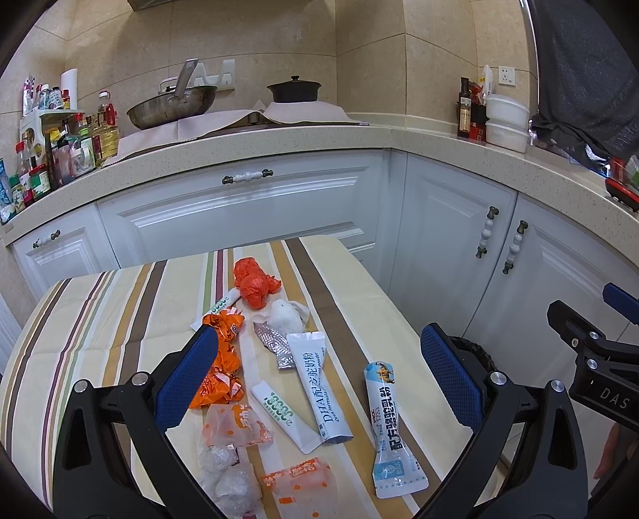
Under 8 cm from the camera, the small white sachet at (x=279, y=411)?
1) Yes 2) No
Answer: 2)
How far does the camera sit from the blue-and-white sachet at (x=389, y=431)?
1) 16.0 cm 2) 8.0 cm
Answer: 1)
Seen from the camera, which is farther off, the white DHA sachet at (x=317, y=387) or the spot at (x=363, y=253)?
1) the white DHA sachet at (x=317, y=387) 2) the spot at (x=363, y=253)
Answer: 2)
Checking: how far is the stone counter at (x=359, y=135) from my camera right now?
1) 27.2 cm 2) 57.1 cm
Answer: 2)
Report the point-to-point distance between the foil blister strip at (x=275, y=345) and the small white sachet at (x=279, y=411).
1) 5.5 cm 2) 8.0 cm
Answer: 2)
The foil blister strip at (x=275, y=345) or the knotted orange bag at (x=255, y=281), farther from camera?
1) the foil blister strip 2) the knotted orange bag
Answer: 2)
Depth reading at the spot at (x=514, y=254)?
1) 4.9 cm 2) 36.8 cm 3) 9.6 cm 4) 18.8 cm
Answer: 2)
